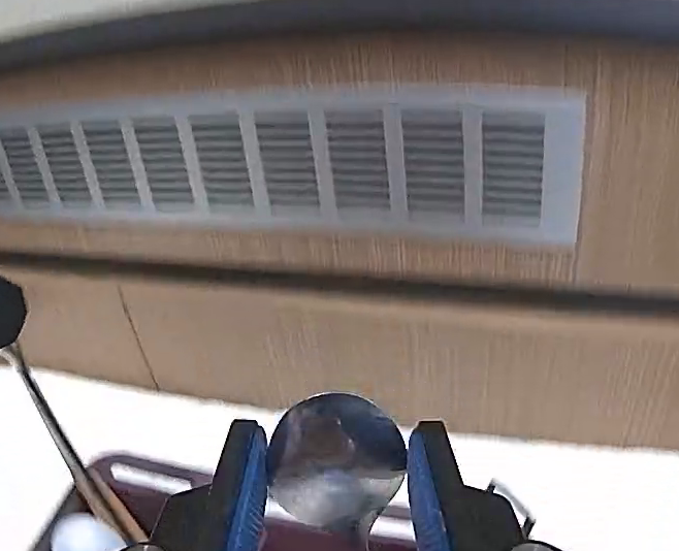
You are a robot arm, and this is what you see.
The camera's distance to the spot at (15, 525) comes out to 14.3 inches.
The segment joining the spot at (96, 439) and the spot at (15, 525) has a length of 3.6 inches.
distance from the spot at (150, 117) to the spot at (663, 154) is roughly 10.3 inches
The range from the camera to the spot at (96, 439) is 16.9 inches.
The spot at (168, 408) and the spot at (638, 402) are 12.7 inches apart.
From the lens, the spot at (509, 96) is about 10.6 inches away.
